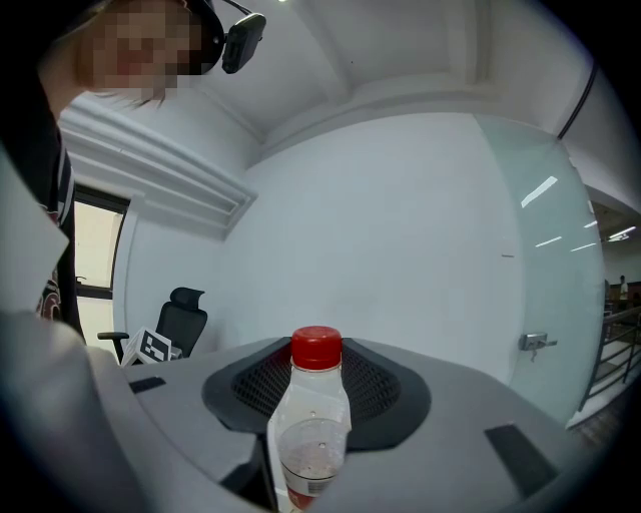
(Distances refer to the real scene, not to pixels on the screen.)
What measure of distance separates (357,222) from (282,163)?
3.209 ft

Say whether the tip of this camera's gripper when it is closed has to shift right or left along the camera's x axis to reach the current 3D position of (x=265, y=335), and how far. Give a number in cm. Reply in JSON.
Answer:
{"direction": "left", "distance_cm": 39.9}

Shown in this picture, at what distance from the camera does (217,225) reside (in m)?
1.466

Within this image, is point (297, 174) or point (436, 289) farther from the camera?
point (297, 174)

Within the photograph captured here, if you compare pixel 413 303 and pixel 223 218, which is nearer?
pixel 413 303

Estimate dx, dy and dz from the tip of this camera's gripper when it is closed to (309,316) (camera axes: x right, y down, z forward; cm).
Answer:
(-5.0, 28.3, 80.3)

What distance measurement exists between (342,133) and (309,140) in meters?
0.310

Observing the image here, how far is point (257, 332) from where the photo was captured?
1098 mm

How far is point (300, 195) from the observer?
1.083m

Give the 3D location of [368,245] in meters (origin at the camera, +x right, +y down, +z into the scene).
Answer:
(0.268, -0.088, 0.807)

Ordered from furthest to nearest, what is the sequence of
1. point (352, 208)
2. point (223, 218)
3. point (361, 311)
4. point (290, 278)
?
point (223, 218) > point (290, 278) > point (352, 208) > point (361, 311)

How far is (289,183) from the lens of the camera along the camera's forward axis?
3.818 feet

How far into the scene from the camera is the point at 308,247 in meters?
0.985

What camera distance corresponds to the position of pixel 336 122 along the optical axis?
124.6 centimetres

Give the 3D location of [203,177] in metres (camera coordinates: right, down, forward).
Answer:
(-1.012, -0.741, 1.039)

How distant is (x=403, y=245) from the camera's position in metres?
0.721

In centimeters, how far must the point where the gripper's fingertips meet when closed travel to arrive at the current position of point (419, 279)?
74.7

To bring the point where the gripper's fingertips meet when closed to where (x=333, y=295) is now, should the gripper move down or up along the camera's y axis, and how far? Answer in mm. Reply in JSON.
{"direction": "down", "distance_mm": 138}

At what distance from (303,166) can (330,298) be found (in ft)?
3.424

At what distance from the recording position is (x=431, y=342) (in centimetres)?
58.4

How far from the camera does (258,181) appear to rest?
1385 mm

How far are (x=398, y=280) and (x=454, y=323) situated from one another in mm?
353

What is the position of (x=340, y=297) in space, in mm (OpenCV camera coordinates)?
(118, 199, 841)

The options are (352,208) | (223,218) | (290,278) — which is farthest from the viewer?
(223,218)

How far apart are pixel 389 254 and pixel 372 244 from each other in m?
0.107

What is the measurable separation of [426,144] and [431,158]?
0.125 meters

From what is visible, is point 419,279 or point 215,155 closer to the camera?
point 419,279
